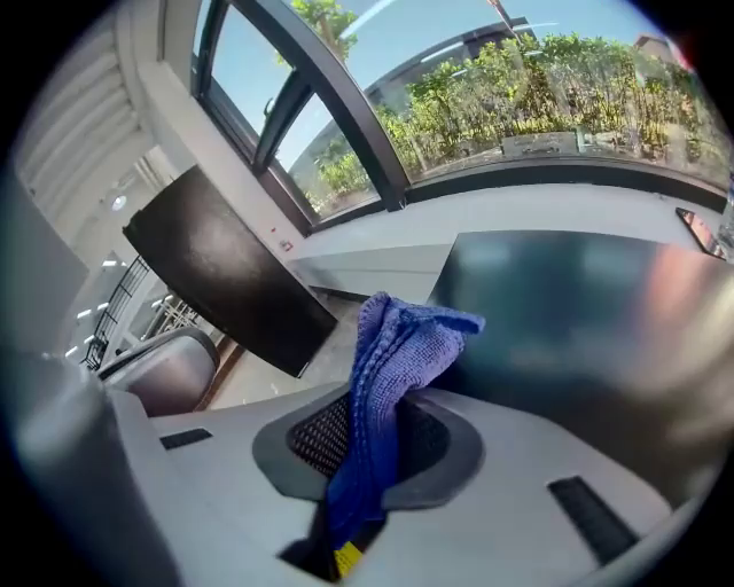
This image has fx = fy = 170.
In terms of distance from the camera, does the point at [395, 342] exceed the dark slab @ [229, 275]? True or false? -> false
The blue knitted cloth @ [390, 367] from the dark slab @ [229, 275], distance? -> The dark slab @ [229, 275] lies at a distance from the blue knitted cloth @ [390, 367] of about 0.825 metres.
I'm trying to figure out if the blue knitted cloth @ [390, 367] or the point at [486, 312] is closer to the camera. Which? -> Of the blue knitted cloth @ [390, 367] and the point at [486, 312], the one in front from the camera's view is the blue knitted cloth @ [390, 367].
farther from camera: the point at [254, 361] or the point at [381, 283]? -> Between the point at [254, 361] and the point at [381, 283], the more distant from the lens is the point at [254, 361].
depth of the point at [289, 400] -> From the viewpoint of this photo, the point at [289, 400] is 0.070 metres away.
Estimate the distance that separates the point at [254, 361] and the point at [289, 400]. -> The distance separating the point at [254, 361] and the point at [289, 400] is roughly 1.707 metres.
Depth reading at the point at [475, 257]? -> The point at [475, 257] appears at a camera distance of 0.161 metres.
